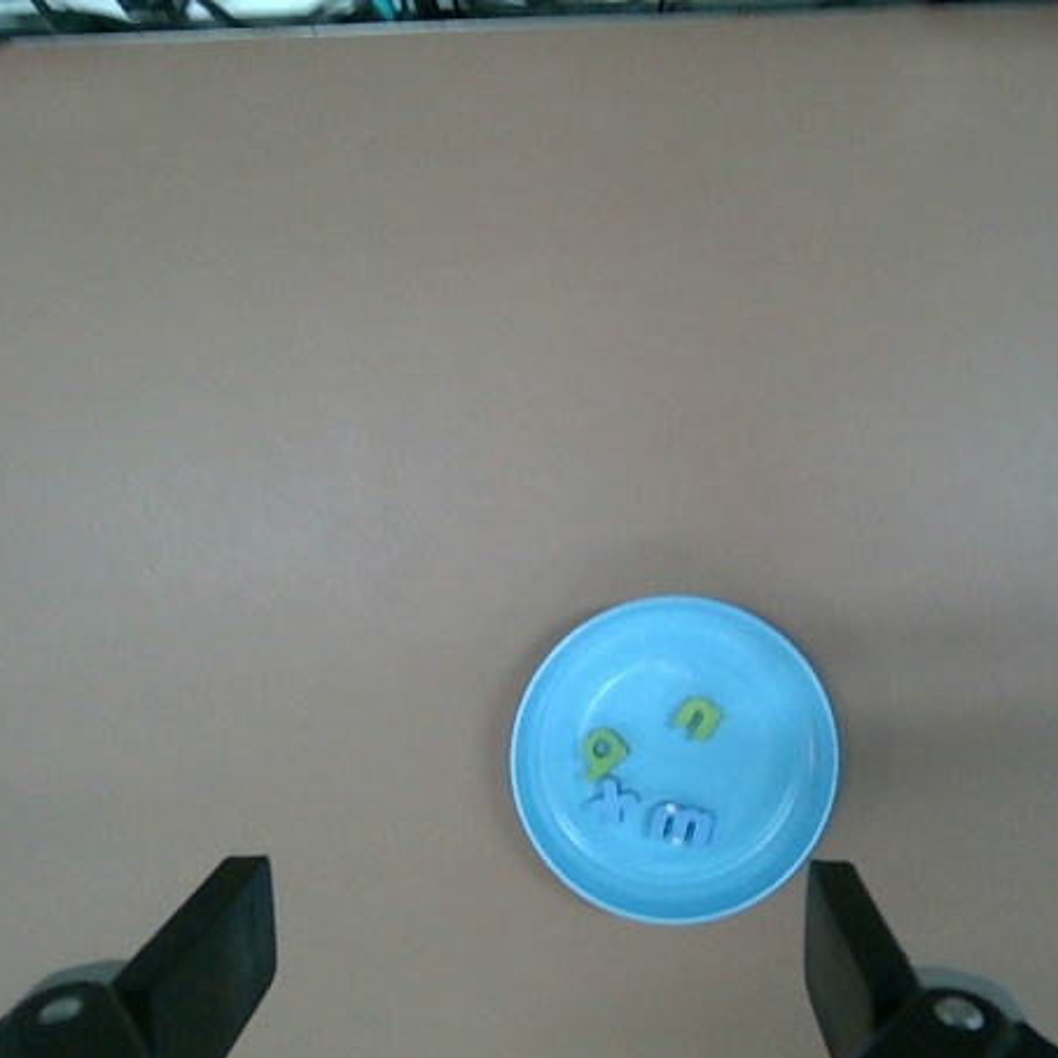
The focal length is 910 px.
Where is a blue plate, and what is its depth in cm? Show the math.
Location: (673, 746)
Edges: (512, 760), (837, 760)
Apparent size = 837 - 512 = 325 px
Actual size ≈ 19.8 cm
Depth = focal length * actual size / apparent size = 910 * 19.8 / 325 = 55.4 cm
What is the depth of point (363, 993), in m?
0.575
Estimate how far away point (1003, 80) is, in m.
0.583
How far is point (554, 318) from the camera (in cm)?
57.7
